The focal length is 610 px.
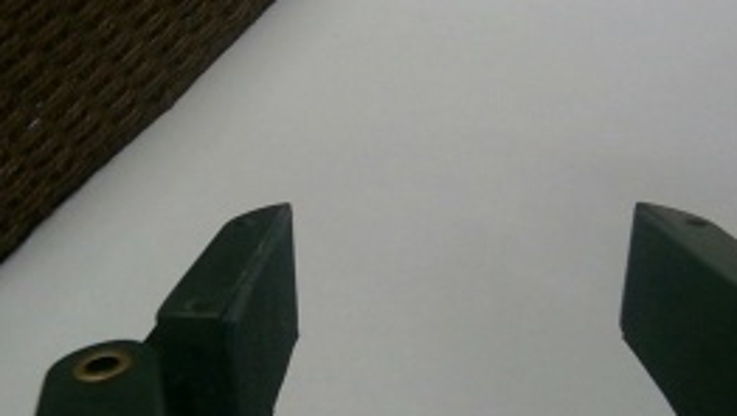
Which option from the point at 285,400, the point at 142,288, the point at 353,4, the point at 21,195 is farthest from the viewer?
the point at 353,4

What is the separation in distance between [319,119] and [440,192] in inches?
3.90

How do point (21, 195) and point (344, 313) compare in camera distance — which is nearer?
point (344, 313)

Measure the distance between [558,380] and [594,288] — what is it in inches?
1.50

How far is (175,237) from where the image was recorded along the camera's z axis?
0.329 metres

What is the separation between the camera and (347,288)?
0.264m

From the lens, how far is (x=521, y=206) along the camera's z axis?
255mm

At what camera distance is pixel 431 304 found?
242 mm

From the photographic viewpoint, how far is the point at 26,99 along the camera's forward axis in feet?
1.165

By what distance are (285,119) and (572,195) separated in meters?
0.176

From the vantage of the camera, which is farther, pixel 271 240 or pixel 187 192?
pixel 187 192

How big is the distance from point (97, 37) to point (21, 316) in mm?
164

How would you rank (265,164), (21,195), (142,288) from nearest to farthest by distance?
1. (142,288)
2. (265,164)
3. (21,195)

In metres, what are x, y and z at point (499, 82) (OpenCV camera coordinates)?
(0.066, -0.063, 0.307)

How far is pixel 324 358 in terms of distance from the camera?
0.809 feet

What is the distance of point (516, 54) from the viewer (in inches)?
12.41

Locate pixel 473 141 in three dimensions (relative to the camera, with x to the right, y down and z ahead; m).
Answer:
(0.050, -0.031, 0.289)

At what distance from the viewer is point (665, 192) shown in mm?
233

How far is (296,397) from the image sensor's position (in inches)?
9.48

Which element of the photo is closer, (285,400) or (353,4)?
(285,400)

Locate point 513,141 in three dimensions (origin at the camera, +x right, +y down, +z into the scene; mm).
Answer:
(67, -30, 280)

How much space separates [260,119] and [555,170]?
0.599ft

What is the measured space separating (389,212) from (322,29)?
0.173m
